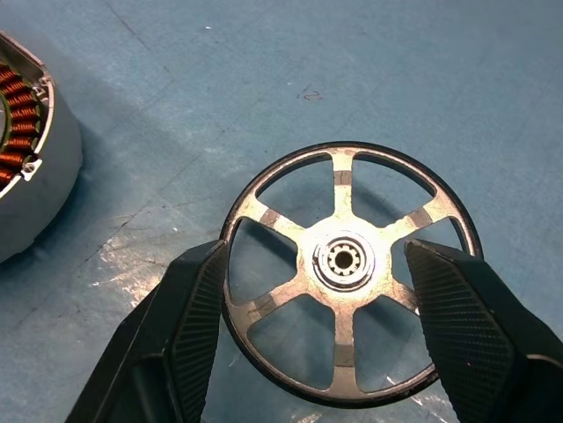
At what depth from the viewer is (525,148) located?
0.582 ft

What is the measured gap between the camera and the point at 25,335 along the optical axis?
0.113 m

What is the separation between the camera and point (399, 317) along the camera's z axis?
133 millimetres

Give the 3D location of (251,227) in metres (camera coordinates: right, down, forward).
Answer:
(-0.011, 0.007, 0.139)

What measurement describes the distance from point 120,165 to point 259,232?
64mm

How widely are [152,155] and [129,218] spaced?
30mm

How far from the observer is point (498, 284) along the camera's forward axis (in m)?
0.072

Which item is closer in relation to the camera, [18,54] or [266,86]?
[18,54]

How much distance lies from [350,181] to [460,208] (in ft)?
0.114

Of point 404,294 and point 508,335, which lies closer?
point 508,335

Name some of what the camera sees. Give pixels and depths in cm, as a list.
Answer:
- spoked rotor (345, 269): 10.5 cm

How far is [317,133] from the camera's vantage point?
0.535 feet

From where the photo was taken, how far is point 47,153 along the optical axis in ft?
0.347

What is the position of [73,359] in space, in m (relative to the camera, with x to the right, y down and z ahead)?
(-0.067, 0.049, 0.112)

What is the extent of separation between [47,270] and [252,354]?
8.0cm

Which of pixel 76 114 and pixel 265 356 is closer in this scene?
pixel 265 356

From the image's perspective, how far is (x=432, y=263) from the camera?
0.299 feet

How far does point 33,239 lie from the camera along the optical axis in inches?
4.49
